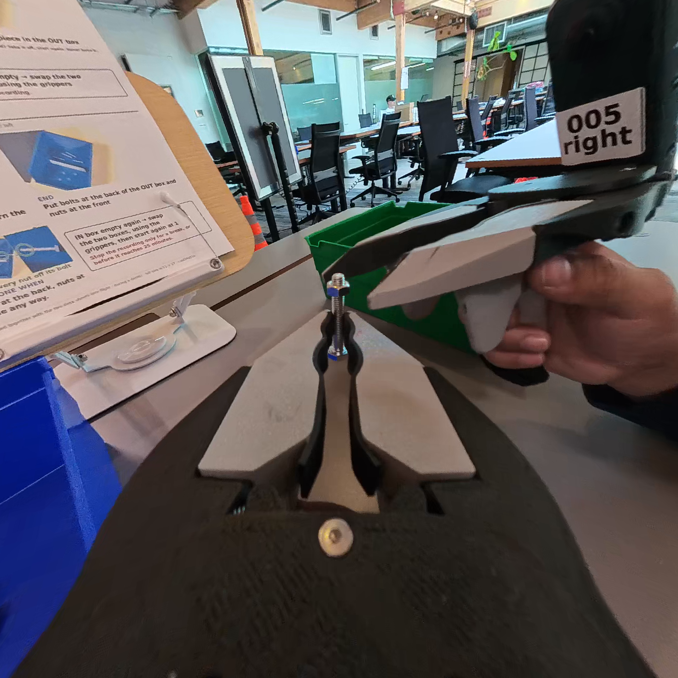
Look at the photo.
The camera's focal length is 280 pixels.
measured depth of the spot at pixel 604,33 (millimetres): 123
distance camera to the spot at pixel 140,422 (millimetres): 307
distant one of the spot at pixel 211,318, the spot at pixel 672,299: spot at pixel 211,318
